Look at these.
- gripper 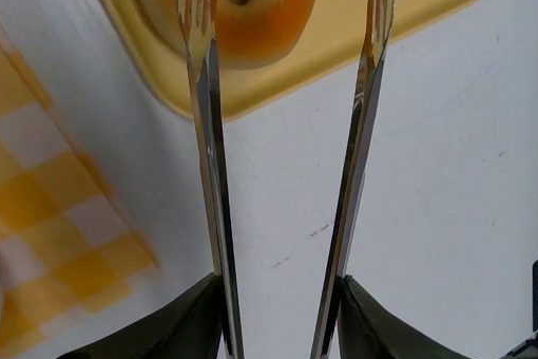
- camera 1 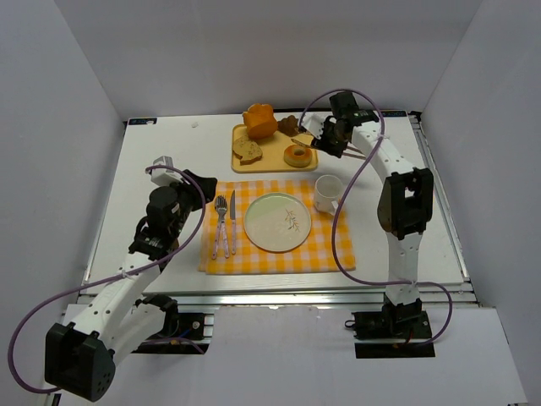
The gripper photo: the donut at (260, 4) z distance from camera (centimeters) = 17
